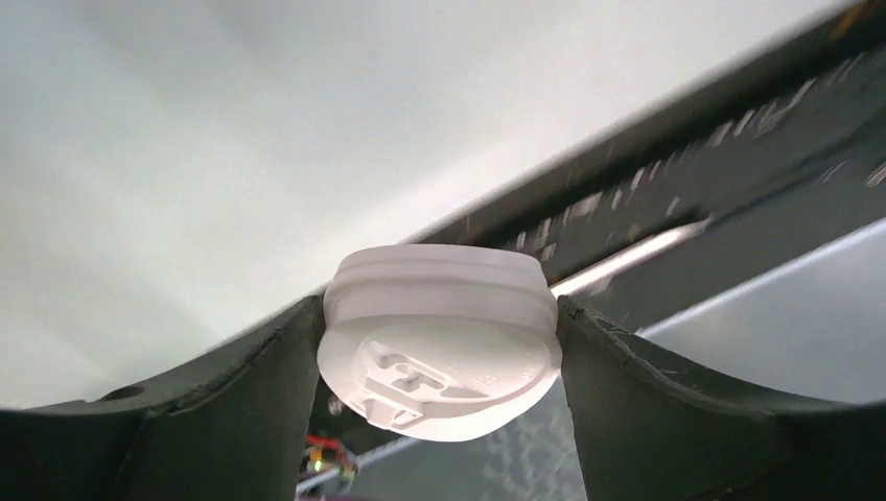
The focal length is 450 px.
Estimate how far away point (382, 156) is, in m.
0.262
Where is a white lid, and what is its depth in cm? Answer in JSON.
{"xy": [438, 355], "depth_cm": 13.3}
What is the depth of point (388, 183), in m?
0.271
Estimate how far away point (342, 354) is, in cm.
13.5
